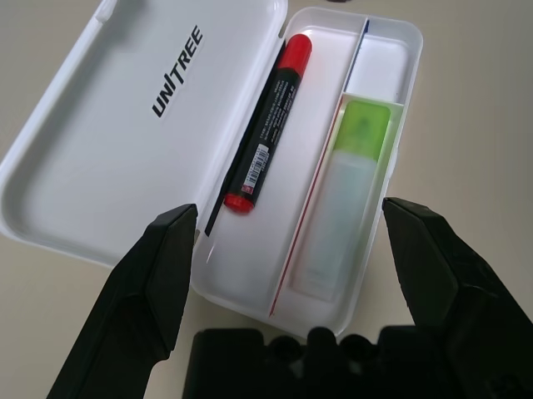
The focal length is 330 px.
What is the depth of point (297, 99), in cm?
20.7
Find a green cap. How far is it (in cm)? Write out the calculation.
Pixel: (365, 120)
Edge pixels: (342, 123), (384, 134)
Span in pixels = sqrt((384 - 342)^2 + (134 - 123)^2) = 43 px
True span: about 2.4 cm
Depth = focal length * true span / span in pixels = 330 * 2.4 / 43 = 18.4 cm
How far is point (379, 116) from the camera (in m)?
0.19
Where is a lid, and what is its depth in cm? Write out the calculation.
Pixel: (137, 140)
Edge pixels: (55, 77), (233, 152)
Span in pixels = sqrt((233 - 55)^2 + (152 - 77)^2) = 193 px
True span: about 9.2 cm
Depth = focal length * true span / span in pixels = 330 * 9.2 / 193 = 15.7 cm
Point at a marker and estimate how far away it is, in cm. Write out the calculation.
Pixel: (246, 182)
Edge pixels: (257, 118), (282, 128)
Span in pixels = sqrt((282 - 257)^2 + (128 - 118)^2) = 27 px
True span: about 1.6 cm
Depth = focal length * true span / span in pixels = 330 * 1.6 / 27 = 19.6 cm
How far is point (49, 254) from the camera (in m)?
0.20
